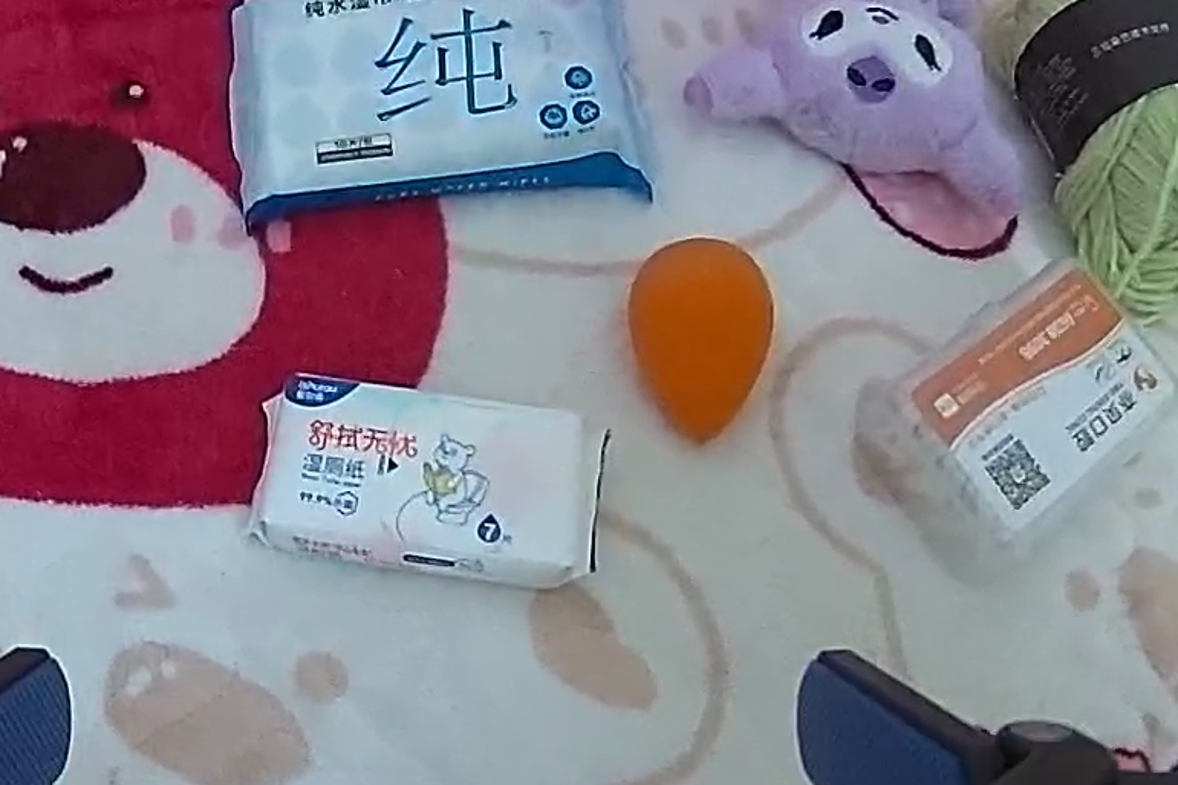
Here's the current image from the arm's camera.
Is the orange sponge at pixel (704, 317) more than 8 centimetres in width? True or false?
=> False
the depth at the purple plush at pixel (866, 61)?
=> Its depth is about 32.3 centimetres.
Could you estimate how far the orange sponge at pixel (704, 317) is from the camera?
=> About 29.5 centimetres from the camera.
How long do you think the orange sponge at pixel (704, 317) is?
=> I'd put the orange sponge at pixel (704, 317) at 5.5 centimetres.
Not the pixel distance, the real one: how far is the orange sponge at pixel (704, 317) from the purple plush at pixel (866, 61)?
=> It comes to 10.7 centimetres.
